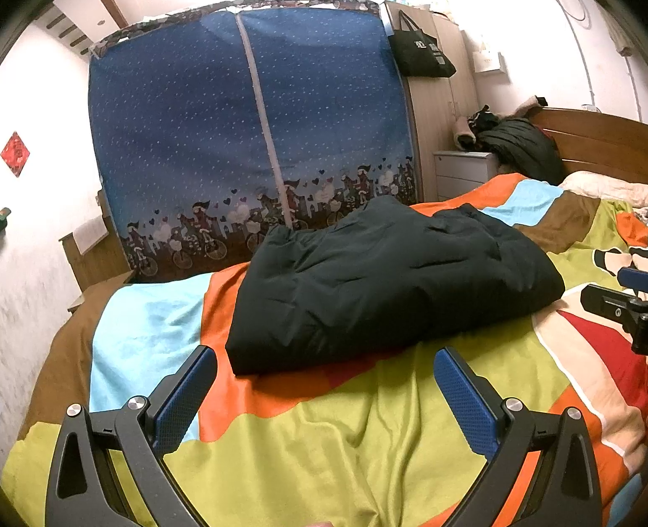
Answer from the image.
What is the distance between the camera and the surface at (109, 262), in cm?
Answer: Roughly 97.3 cm
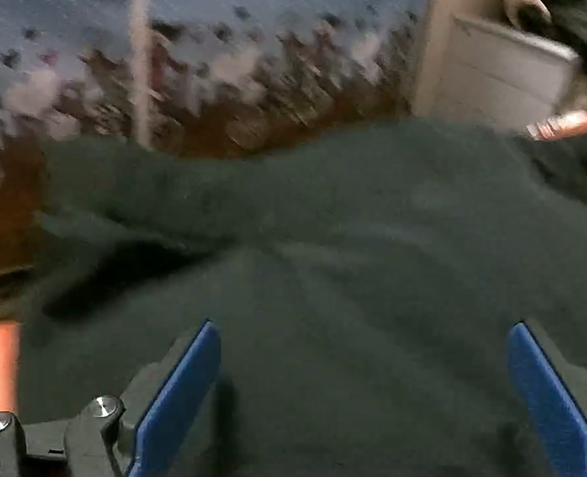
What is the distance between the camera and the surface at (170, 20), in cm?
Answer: Roughly 58.3 cm
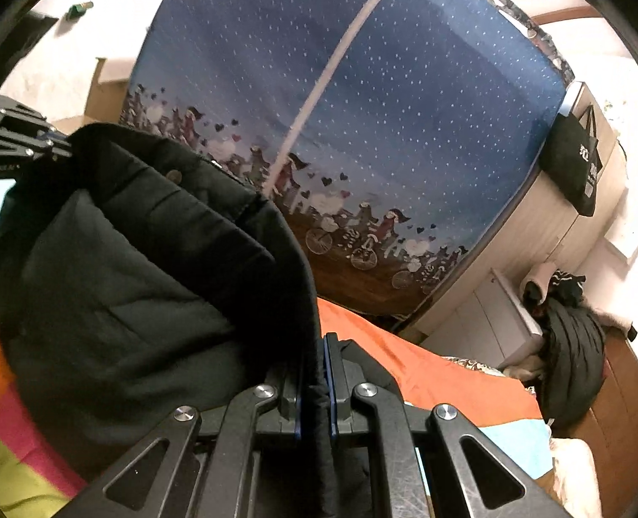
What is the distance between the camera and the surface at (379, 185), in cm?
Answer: Roughly 74.8 cm
